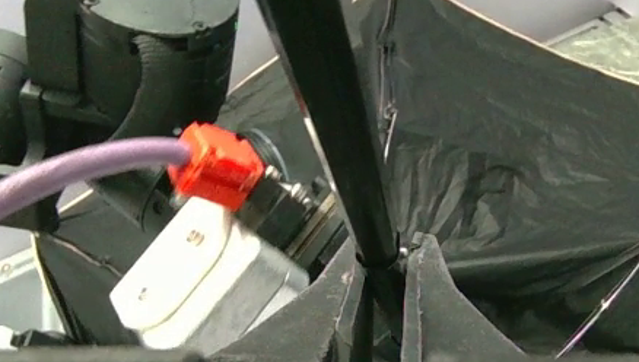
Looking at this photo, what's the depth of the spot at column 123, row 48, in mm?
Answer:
224 mm.
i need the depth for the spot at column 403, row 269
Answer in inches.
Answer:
4.6 in.
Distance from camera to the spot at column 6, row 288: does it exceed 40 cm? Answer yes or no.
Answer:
Yes.
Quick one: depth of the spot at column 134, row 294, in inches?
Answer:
7.3 in.
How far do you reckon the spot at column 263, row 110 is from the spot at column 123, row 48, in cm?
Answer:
49.9 cm.
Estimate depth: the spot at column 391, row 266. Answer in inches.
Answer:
4.5 in.
